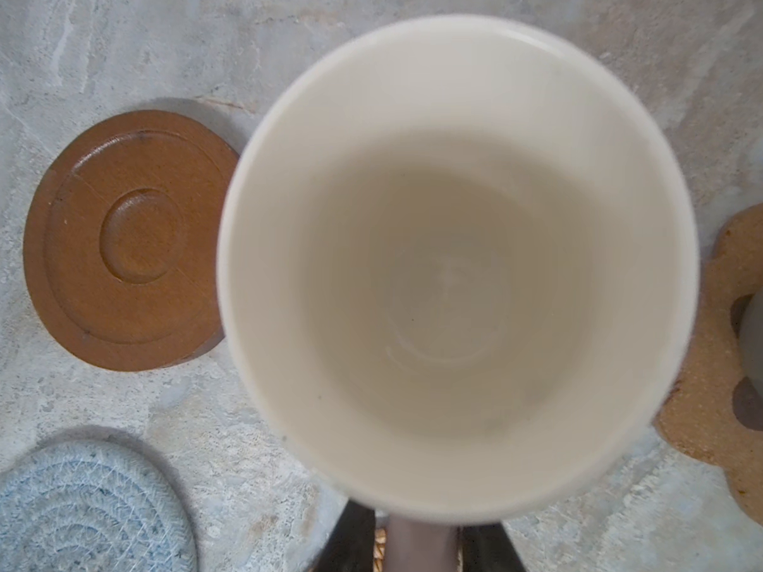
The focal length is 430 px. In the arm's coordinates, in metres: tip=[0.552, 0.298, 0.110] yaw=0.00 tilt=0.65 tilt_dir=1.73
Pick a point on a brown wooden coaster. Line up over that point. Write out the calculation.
Brown wooden coaster: pixel (129, 196)
Where the gripper would land: (402, 516)
Gap right in the image ≈ -0.134 m
Gap up in the image ≈ 0.100 m
Image right, in the arm's axes = (cos(yaw), sin(yaw)) = (cos(0.00), sin(0.00)) = (1.000, 0.000)
Image up, in the arm's axes = (-sin(yaw), cos(yaw)) = (0.000, 1.000)
Move = gap right × image right + gap up × image up = -0.134 × (1.000, 0.000) + 0.100 × (0.000, 1.000) = (-0.134, 0.100) m
Target = tip + move = (0.552, 0.298) + (-0.134, 0.100) = (0.418, 0.398) m
Distance to move = √((-0.134)² + 0.100²) = 0.167 m
Lined up to begin with (within 0.02 m)? 0.167 ≥ 0.02, so no
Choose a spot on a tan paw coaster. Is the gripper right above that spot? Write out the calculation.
Tan paw coaster: pixel (715, 419)
Where the gripper would land: (402, 516)
Gap right in the image ≈ 0.110 m
Gap up in the image ≈ 0.010 m
Image right, in the arm's axes = (cos(yaw), sin(yaw)) = (cos(0.00), sin(0.00)) = (1.000, 0.000)
Image up, in the arm's axes = (-sin(yaw), cos(yaw)) = (0.000, 1.000)
Move = gap right × image right + gap up × image up = 0.110 × (1.000, 0.000) + 0.010 × (0.000, 1.000) = (0.110, 0.010) m
Target = tip + move = (0.552, 0.298) + (0.110, 0.010) = (0.662, 0.308) m
Distance to move = √(0.110² + 0.010²) = 0.110 m
Lined up (within 0.02 m)? 0.110 ≥ 0.02, so no
